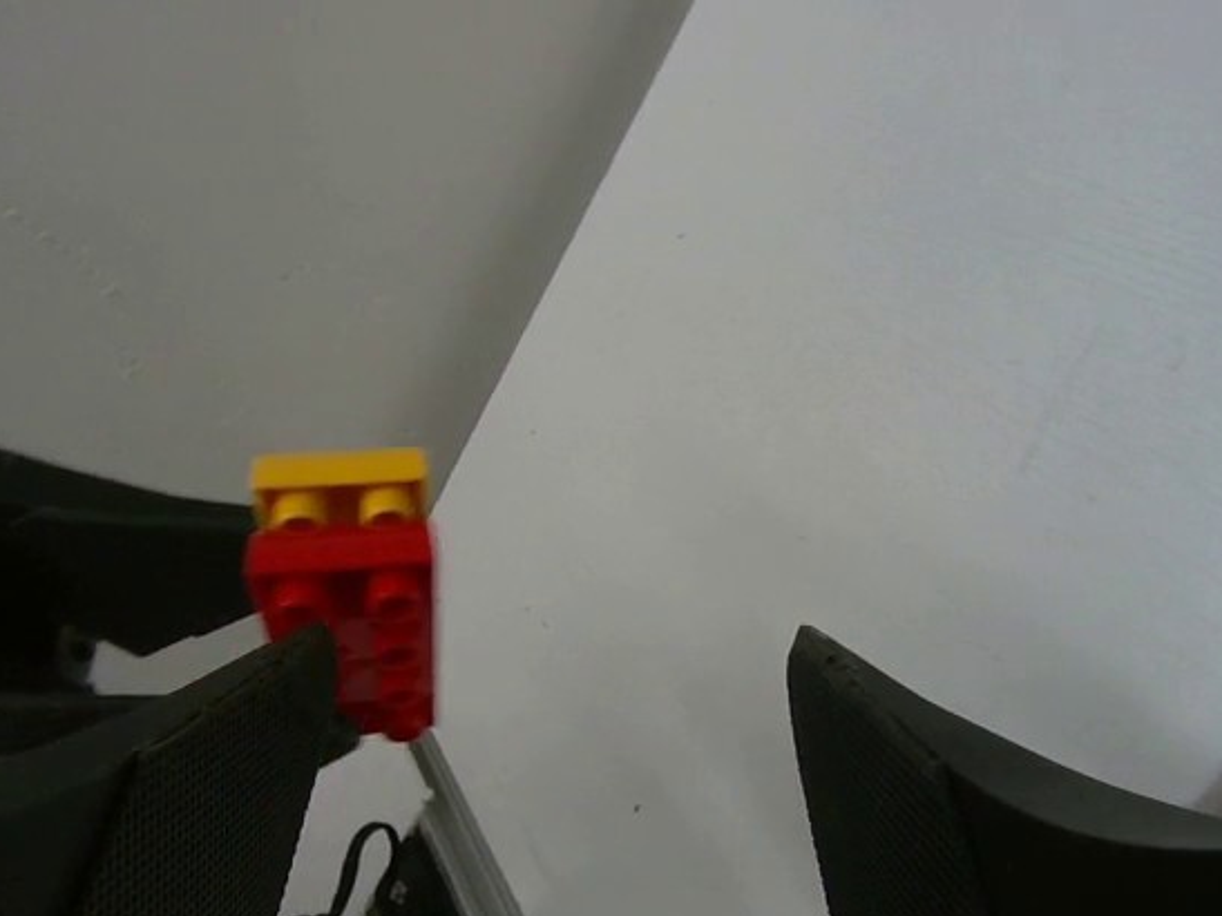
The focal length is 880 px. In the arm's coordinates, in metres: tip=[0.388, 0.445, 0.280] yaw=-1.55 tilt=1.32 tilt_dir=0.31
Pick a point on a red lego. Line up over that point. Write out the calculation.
Red lego: pixel (356, 579)
Going straight down, the gripper lands at: (1112, 740)
Gap right in the image ≈ -0.027 m
Gap up in the image ≈ 0.012 m
Image right, in the arm's axes = (cos(yaw), sin(yaw)) = (cos(-1.55), sin(-1.55)) = (0.021, -1.000)
Image up, in the arm's axes = (-sin(yaw), cos(yaw)) = (1.000, 0.021)
Move = gap right * image right + gap up * image up = -0.027 * (0.021, -1.000) + 0.012 * (1.000, 0.021) = (0.011, 0.027) m
Goal = tip + move = (0.388, 0.445) + (0.011, 0.027) = (0.399, 0.472) m
Distance to move = sqrt(0.011^2 + 0.027^2) = 0.029 m
Already lined up (within 0.02 m)? 0.029 >= 0.02, so no
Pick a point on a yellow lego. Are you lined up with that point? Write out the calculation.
Yellow lego: pixel (356, 485)
Going straight down, the gripper lands at: (1112, 740)
Gap right in the image ≈ -0.027 m
Gap up in the image ≈ 0.030 m
Image right, in the arm's axes = (cos(yaw), sin(yaw)) = (cos(-1.55), sin(-1.55)) = (0.021, -1.000)
Image up, in the arm's axes = (-sin(yaw), cos(yaw)) = (1.000, 0.021)
Move = gap right * image right + gap up * image up = -0.027 * (0.021, -1.000) + 0.030 * (1.000, 0.021) = (0.029, 0.028) m
Goal = tip + move = (0.388, 0.445) + (0.029, 0.028) = (0.417, 0.473) m
Distance to move = sqrt(0.029^2 + 0.028^2) = 0.040 m
Lined up (within 0.02 m)? 0.040 >= 0.02, so no
